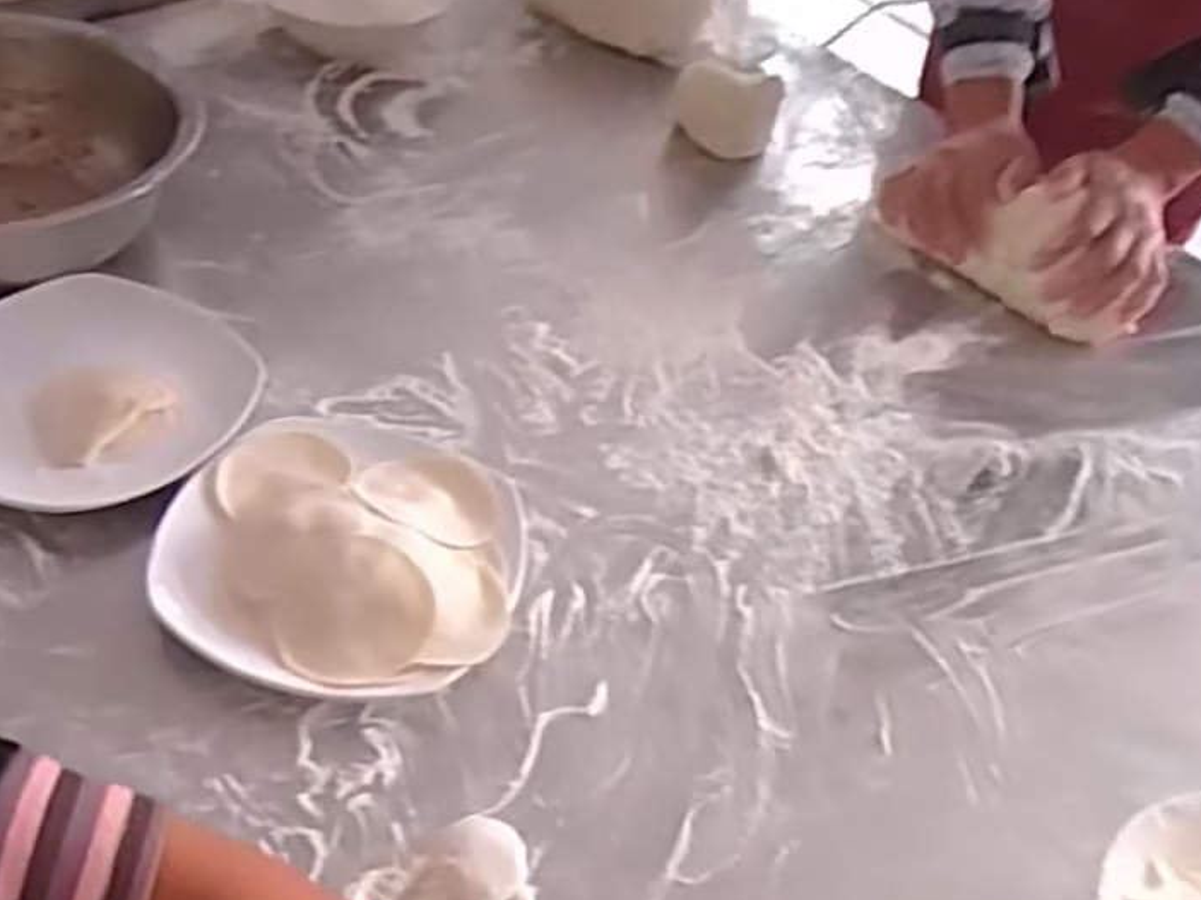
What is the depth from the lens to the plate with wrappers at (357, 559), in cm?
61.0
